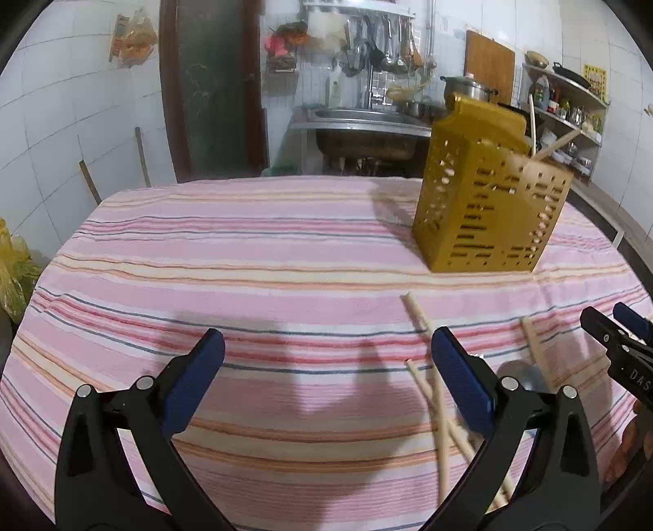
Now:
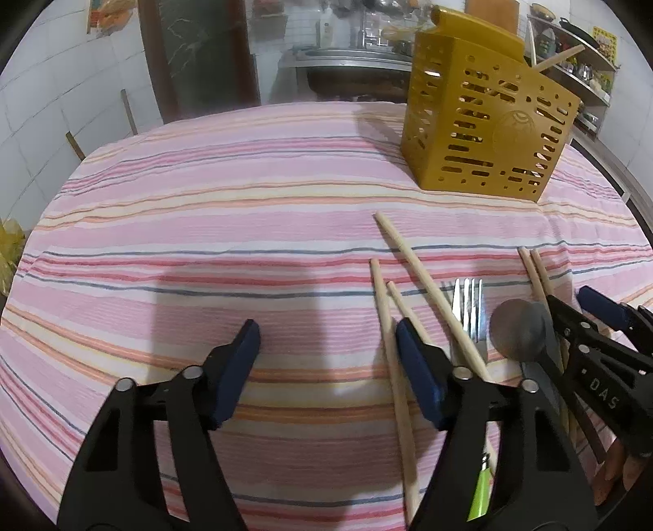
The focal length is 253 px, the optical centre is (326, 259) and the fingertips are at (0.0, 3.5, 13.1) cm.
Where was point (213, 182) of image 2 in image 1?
[246, 260]
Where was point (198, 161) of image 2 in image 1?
[228, 233]
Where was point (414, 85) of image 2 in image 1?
[429, 176]
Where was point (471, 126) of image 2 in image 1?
[478, 217]
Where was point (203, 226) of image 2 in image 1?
[242, 304]
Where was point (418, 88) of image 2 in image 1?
[433, 180]
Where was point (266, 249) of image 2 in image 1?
[304, 331]
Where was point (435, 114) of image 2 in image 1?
[447, 208]
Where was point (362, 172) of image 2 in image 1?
[380, 259]
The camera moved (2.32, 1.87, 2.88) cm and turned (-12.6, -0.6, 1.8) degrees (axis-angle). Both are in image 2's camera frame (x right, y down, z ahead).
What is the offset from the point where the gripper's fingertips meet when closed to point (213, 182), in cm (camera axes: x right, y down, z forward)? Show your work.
Match in image 1: (246, 260)
Lens distortion: too large to triangulate
Depth ≈ 19.4 cm
Right of the camera ≈ -9.7 cm
Down from the camera ≈ -6.6 cm
Offset = (right, down, depth) - fingertips = (-9.7, -6.6, 19.4) - (0.0, 3.5, 13.1) = (-9.7, -10.1, 6.3) cm
Is that point where the fingertips would close? no
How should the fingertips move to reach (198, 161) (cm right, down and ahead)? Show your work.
Match in image 1: (228, 233)
Lens distortion: too large to triangulate
Depth ≈ 21.8 cm
Right of the camera ≈ -12.9 cm
Down from the camera ≈ -9.9 cm
Offset = (right, down, depth) - fingertips = (-12.9, -9.9, 21.8) - (0.0, 3.5, 13.1) = (-12.9, -13.4, 8.7) cm
Is that point where the fingertips would close? no
